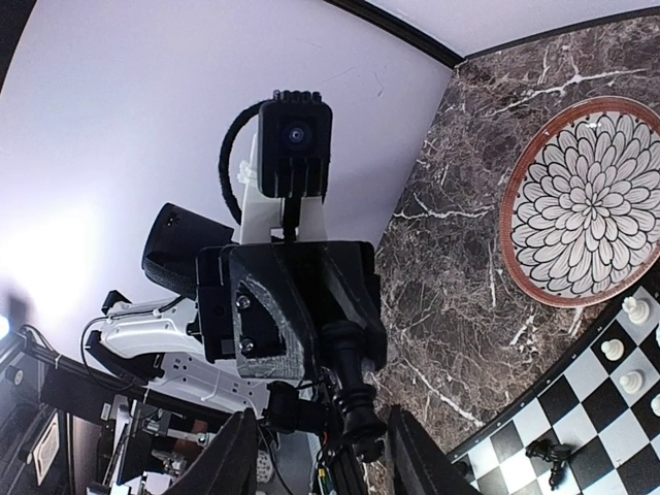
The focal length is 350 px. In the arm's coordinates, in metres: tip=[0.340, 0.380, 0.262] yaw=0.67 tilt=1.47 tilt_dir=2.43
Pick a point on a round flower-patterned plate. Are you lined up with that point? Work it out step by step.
Round flower-patterned plate: at (581, 217)
Going straight down, the gripper lands at: (619, 443)
Error right in the image ≈ 0.073 m, after correcting for the viewing angle (in raw pixels, the point is left of the landing spot)
Error up in the image ≈ 0.190 m
Image right, in the arm's axes = (cos(yaw), sin(yaw)) = (cos(0.67), sin(0.67)) = (0.784, 0.621)
Image up, in the arm's axes = (-sin(yaw), cos(yaw)) = (-0.621, 0.784)
Move = error right × image right + error up × image up = 0.073 × (0.784, 0.621) + 0.190 × (-0.621, 0.784) = (-0.061, 0.194) m
Goal = tip + move = (0.340, 0.380) + (-0.061, 0.194) = (0.279, 0.574) m
Length of the move = √((-0.061)² + 0.194²) = 0.203 m
Lined up (within 0.02 m)? 0.203 ≥ 0.02, so no
